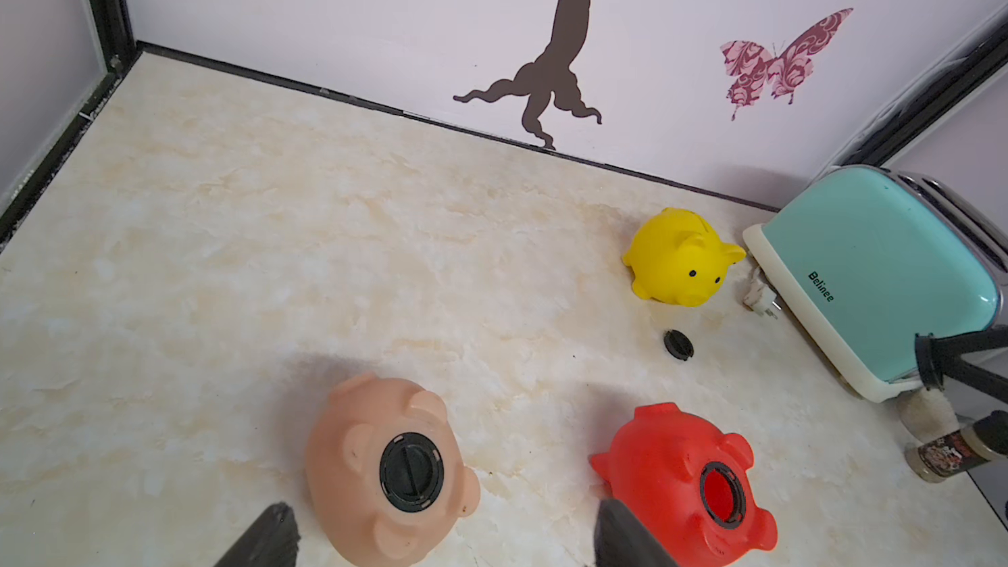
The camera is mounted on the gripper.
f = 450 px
Q: To move the view from the yellow piggy bank at (680, 259) over to the peach piggy bank at (392, 484), should the camera pan right or left? Answer in JSON.
A: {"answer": "left"}
Q: Suppose the image is rotated 180 degrees. Which of the yellow piggy bank at (680, 259) or the red piggy bank at (671, 467) would end up nearer the bottom edge? Answer in JSON.
A: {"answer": "the yellow piggy bank"}
Q: If this image were projected onto a thin screen and watched from in front of the screen, would the yellow piggy bank at (680, 259) appear to the right or left of the peach piggy bank at (392, 484)? Answer in JSON.
A: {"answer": "right"}
Q: Leaving out the nearer of the peach piggy bank at (392, 484) and the yellow piggy bank at (680, 259) to the camera, is the peach piggy bank at (392, 484) the one left? Answer in JSON.
A: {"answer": "no"}
